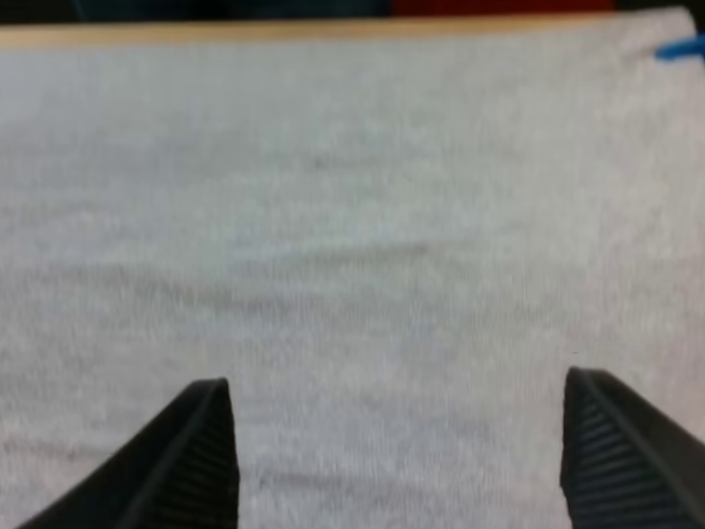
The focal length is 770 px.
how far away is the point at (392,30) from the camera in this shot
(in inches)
The point at (392,30) sits about 27.5 inches away.

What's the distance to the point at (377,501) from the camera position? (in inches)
14.3 inches.

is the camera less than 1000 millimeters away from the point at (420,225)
yes

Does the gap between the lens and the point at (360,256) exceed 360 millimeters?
yes

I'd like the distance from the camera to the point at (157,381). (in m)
It's roughly 0.429 meters from the lens.

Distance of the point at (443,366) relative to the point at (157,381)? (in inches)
About 6.2 inches apart.

